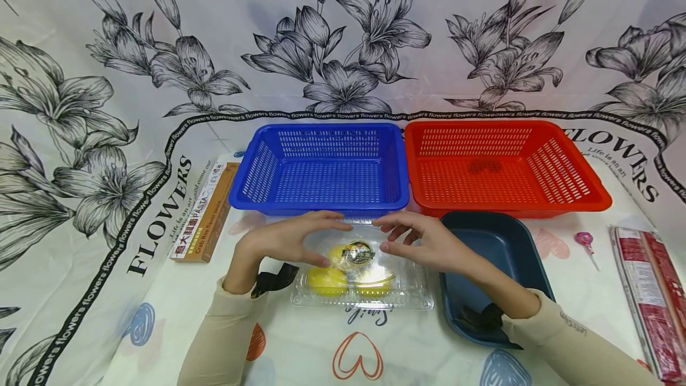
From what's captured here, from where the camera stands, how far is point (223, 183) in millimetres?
599

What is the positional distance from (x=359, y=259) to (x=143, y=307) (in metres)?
0.41

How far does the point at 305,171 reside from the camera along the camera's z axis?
0.65 metres

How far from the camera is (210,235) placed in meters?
0.52

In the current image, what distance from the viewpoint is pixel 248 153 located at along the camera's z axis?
54.7 cm

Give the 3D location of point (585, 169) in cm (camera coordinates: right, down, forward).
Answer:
(45.9, -5.2, 49.0)

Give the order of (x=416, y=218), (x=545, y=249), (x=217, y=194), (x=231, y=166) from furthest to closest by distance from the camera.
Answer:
1. (x=231, y=166)
2. (x=217, y=194)
3. (x=545, y=249)
4. (x=416, y=218)

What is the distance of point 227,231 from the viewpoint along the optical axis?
1.824 ft

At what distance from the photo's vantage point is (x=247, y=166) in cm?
53.3

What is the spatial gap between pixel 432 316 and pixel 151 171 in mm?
591

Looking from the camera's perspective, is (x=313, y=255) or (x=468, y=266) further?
(x=313, y=255)

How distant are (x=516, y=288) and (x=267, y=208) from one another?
0.47 meters

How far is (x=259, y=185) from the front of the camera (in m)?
0.56

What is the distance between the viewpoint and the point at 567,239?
50.9 cm

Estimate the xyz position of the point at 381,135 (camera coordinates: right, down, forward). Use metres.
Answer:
(0.076, -0.157, 0.616)

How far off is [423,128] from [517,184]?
0.877 feet

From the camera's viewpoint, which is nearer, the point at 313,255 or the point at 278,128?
the point at 313,255

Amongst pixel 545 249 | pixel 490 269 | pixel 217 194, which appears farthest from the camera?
pixel 217 194

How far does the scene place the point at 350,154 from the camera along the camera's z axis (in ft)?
2.18

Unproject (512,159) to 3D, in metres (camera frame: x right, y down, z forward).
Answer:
(0.415, -0.095, 0.643)

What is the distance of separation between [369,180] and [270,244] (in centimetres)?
34.1

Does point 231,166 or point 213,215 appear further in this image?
point 231,166

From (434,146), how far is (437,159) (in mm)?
41
